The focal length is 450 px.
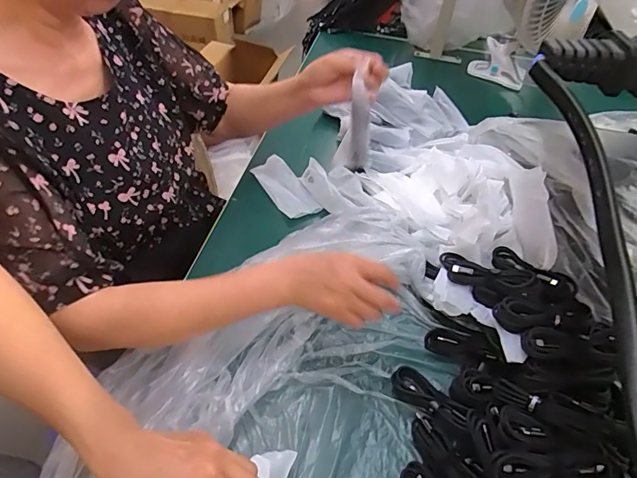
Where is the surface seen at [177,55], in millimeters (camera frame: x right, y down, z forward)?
(-202, -263, 642)

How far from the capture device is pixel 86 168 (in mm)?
517

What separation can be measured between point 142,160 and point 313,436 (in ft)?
1.284

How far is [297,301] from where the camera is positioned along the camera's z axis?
48.8 centimetres

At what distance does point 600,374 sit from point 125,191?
0.576m

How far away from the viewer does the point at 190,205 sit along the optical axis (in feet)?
2.470

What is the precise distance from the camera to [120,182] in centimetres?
54.6

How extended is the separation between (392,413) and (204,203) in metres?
0.469

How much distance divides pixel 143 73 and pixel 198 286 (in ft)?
1.063

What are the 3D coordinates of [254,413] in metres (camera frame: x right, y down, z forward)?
(-0.071, 0.196, 0.503)

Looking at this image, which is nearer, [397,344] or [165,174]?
[397,344]

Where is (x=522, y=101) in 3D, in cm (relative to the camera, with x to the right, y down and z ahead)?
(43.5, -29.3, 95.6)

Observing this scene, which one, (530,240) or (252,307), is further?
(530,240)

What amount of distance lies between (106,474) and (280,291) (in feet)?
0.752

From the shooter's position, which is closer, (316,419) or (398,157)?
(316,419)

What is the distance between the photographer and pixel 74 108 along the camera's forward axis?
19.51 inches

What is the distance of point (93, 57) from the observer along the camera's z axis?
51.6 centimetres

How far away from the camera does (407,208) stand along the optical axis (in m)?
0.667

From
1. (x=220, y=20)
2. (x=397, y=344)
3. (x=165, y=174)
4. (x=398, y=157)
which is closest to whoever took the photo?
(x=397, y=344)

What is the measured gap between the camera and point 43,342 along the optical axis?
32.7cm

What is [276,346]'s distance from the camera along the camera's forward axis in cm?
54.0

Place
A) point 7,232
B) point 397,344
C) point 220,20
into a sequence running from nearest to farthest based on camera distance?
1. point 7,232
2. point 397,344
3. point 220,20

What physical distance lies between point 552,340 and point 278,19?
244.5 cm
